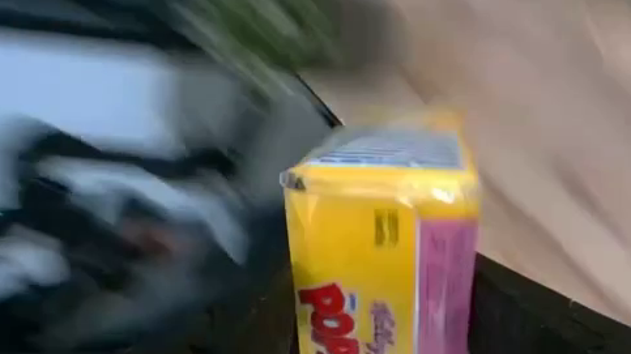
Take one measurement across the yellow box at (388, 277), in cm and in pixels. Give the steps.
True size ≈ 3.8 cm
Edges: (295, 287), (472, 270)
Size in pixels = sqrt((472 - 295)^2 + (287 - 270)^2) = 178 px
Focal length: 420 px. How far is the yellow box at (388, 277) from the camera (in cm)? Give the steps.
Depth = focal length * true size / size in pixels = 420 * 3.8 / 178 = 9.0 cm
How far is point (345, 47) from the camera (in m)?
0.513
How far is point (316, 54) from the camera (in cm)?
49.1
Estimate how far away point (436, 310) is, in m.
0.091
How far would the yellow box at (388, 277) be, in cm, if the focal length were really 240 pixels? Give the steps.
Depth = focal length * true size / size in pixels = 240 * 3.8 / 178 = 5.1 cm
